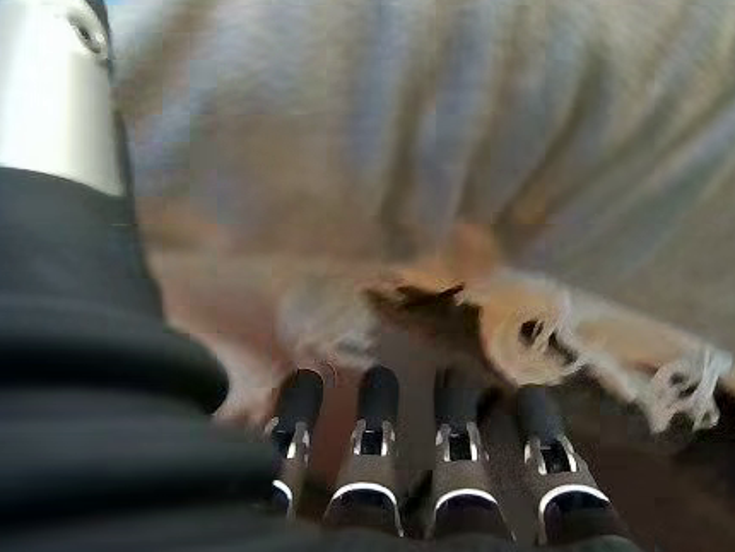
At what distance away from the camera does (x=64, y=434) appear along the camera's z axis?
0.044 metres

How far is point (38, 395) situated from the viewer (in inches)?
1.81

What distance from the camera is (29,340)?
44mm

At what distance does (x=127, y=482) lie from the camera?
46 mm
